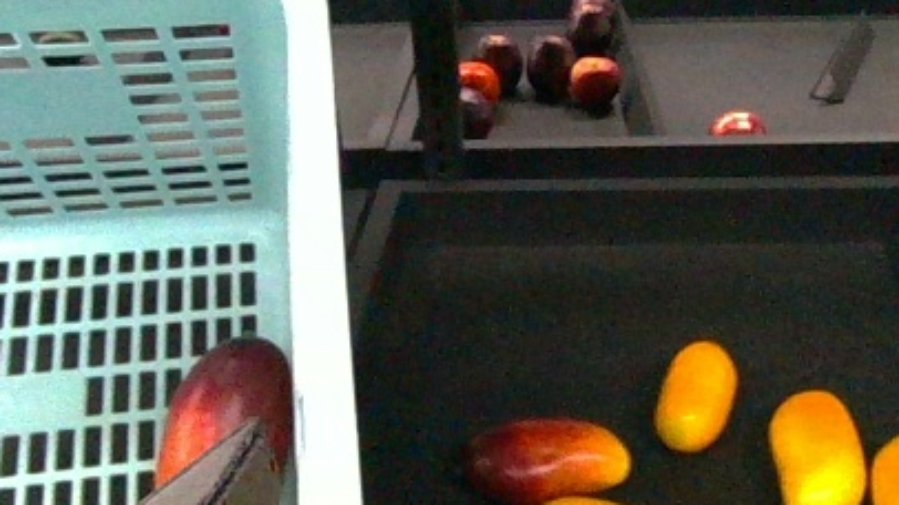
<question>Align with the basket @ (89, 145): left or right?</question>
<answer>left</answer>
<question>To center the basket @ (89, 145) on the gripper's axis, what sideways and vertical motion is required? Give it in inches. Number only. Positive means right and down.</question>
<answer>(-9.4, 4.2)</answer>
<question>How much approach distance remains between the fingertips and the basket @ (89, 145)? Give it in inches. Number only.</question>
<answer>13.0</answer>
